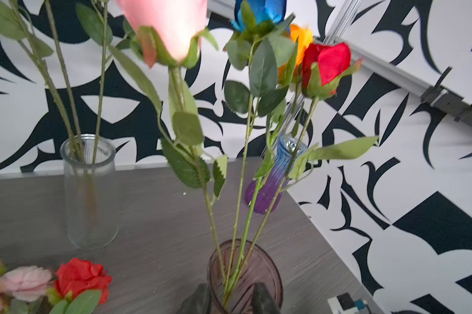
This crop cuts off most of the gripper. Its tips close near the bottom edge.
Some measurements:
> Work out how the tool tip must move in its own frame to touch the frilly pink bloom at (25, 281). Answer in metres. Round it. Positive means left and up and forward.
[0.29, -0.17, 0.14]
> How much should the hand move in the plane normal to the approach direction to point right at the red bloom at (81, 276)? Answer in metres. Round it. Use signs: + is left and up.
[0.23, -0.18]
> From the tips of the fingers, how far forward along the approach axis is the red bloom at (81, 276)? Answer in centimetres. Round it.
16
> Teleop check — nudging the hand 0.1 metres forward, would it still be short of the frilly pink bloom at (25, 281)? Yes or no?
yes
